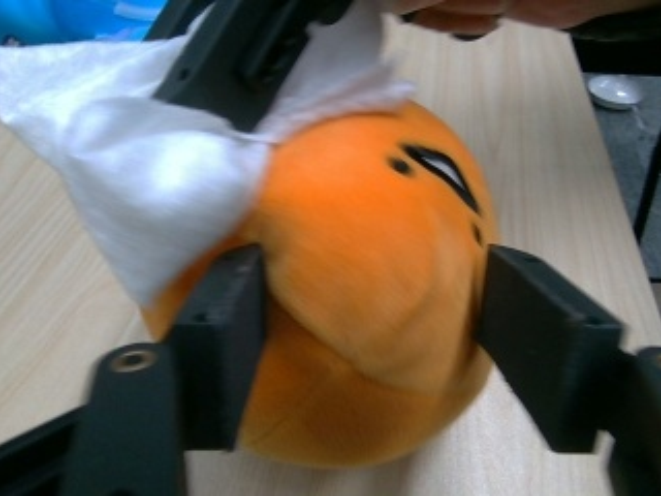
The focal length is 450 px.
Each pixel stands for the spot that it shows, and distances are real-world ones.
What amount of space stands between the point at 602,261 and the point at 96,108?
0.717 ft

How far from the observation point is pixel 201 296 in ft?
0.239

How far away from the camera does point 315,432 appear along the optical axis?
0.095 meters

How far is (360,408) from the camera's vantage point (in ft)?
0.340

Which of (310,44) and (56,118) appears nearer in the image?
(56,118)

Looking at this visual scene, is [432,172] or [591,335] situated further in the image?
[432,172]

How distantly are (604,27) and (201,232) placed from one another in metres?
0.202

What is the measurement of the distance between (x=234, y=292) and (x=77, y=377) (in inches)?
5.82

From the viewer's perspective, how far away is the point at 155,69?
0.099m

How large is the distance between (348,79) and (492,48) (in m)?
0.283

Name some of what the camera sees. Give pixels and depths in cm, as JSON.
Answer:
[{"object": "toy", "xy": [372, 280], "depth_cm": 8.8}]

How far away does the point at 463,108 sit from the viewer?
0.300m

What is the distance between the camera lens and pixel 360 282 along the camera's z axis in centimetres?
8.9

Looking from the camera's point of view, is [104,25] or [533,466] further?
[104,25]

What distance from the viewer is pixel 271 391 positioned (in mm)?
92

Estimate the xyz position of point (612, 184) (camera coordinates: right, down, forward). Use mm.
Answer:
(157, -35, 247)

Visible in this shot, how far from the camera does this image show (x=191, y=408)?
0.226 feet

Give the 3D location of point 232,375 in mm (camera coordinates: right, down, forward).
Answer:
(-15, 20, 70)
